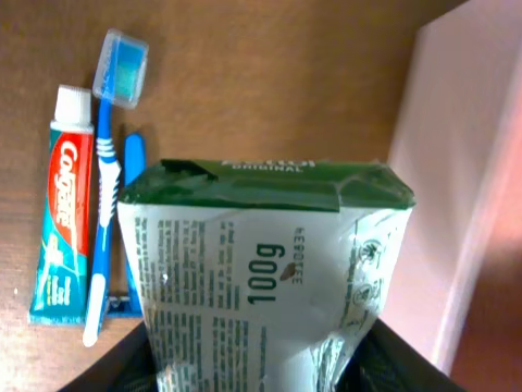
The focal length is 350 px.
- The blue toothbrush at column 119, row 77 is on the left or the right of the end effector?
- left
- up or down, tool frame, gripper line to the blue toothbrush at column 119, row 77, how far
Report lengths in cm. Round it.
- up by 5 centimeters
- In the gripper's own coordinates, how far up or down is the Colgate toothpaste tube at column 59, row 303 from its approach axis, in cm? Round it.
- down by 8 centimeters
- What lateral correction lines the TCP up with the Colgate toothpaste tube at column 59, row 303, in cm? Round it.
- left by 12 centimeters
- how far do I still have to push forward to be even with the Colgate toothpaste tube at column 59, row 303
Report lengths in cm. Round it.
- 9 centimeters
